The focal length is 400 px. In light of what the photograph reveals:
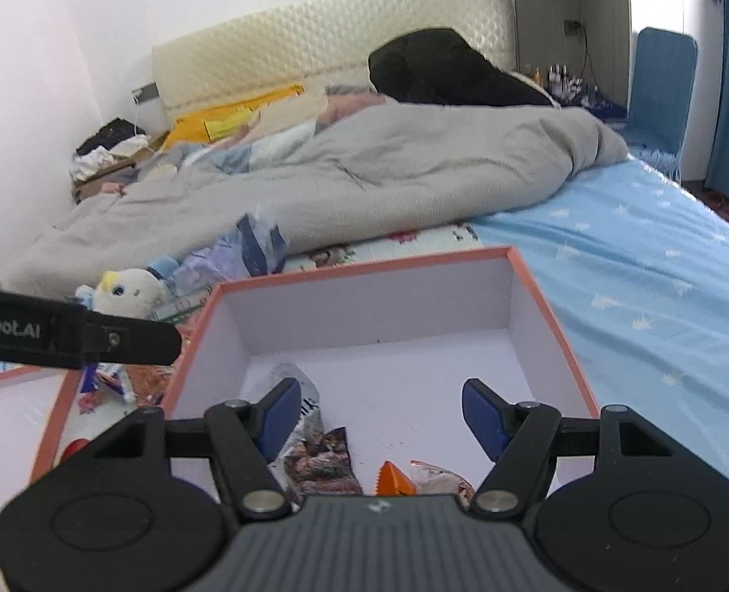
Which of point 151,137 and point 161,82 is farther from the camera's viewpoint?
point 151,137

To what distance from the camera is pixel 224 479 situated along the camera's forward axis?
0.209 ft

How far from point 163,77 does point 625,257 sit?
6.930 feet

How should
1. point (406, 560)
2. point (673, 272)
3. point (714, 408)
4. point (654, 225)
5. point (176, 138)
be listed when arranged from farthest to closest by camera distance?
point (176, 138)
point (654, 225)
point (673, 272)
point (714, 408)
point (406, 560)

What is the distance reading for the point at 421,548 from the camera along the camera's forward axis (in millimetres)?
47

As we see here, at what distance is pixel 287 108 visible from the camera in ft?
3.58

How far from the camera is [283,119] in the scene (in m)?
1.06

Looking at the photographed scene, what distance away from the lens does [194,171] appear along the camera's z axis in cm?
93.4

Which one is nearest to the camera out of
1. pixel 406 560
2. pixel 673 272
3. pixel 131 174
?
pixel 406 560

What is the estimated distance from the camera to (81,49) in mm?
1504

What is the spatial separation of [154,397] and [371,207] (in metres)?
0.45

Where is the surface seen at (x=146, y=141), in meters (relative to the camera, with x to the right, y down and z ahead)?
(-1.114, -0.774, 1.692)

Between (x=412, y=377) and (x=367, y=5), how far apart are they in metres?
1.79

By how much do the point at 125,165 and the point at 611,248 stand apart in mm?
1921

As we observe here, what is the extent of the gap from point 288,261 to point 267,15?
155.4cm

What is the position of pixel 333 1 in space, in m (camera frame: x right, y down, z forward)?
(-0.163, -1.371, 1.488)

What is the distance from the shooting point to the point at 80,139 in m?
1.61

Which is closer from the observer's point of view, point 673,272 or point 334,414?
point 334,414

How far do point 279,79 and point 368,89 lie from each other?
2.163ft

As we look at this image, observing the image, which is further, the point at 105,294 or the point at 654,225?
the point at 654,225

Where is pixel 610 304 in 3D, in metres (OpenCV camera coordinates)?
(0.321, 0.012, 0.451)

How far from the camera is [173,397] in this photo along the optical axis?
31.6 centimetres

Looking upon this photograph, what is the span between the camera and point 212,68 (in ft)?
5.31
